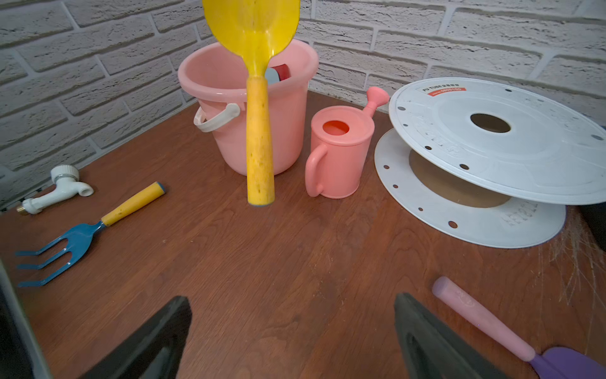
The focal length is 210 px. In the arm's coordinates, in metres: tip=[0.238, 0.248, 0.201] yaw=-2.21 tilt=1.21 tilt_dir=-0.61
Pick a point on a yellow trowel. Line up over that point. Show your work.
Yellow trowel: pixel (253, 27)
Spot straight below the gripper: (304, 360)
Offset right in the picture ≈ -0.036 m
Offset up in the picture ≈ 0.200 m
Picture right, in the arm's axes = (cos(yaw), sin(yaw)) = (cos(-2.21), sin(-2.21)) = (-0.597, -0.803)
Picture up, in the arm's axes = (-sin(yaw), cos(yaw)) = (0.803, -0.597)
Move = offset right × picture right + offset up × picture up = -0.036 × (-0.597, -0.803) + 0.200 × (0.803, -0.597) = (0.182, -0.090) m
Target = tip + move = (0.238, 0.248) + (0.182, -0.090) = (0.420, 0.158) m
Distance to move = √(0.182² + (-0.090)²) = 0.203 m
Already lined up (within 0.02 m)? 0.203 ≥ 0.02, so no
